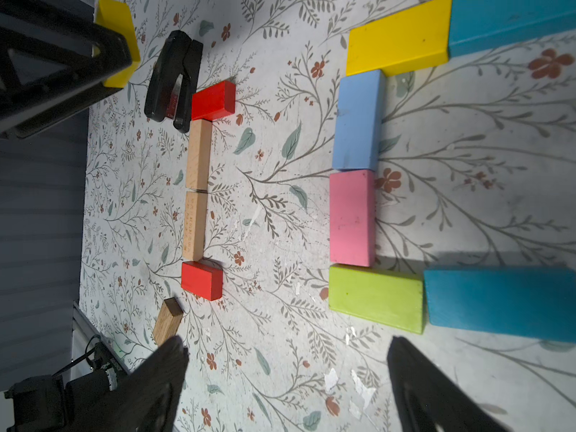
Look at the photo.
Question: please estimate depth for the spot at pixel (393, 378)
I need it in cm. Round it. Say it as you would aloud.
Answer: nine centimetres

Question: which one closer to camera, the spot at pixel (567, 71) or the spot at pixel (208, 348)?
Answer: the spot at pixel (567, 71)

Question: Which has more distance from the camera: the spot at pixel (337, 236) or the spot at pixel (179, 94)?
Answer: the spot at pixel (179, 94)

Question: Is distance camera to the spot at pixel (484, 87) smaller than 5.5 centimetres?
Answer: no

